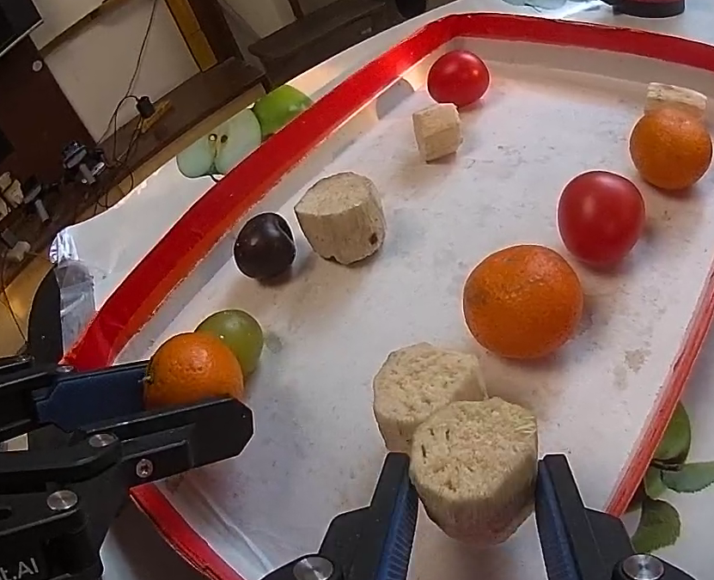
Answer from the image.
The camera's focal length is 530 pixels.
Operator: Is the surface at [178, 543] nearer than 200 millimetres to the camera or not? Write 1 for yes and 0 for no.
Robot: 1
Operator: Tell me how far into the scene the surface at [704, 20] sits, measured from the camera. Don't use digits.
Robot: Two hundred eighty-two millimetres
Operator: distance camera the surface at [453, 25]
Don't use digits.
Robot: Three hundred two millimetres
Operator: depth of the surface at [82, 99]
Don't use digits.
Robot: One thousand seven hundred forty-one millimetres
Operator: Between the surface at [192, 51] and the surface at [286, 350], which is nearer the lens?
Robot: The surface at [286, 350]
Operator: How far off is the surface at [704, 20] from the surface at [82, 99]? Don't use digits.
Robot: Two thousand thirty-four millimetres
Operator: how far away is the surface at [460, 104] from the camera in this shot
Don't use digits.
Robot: Two hundred sixty-four millimetres
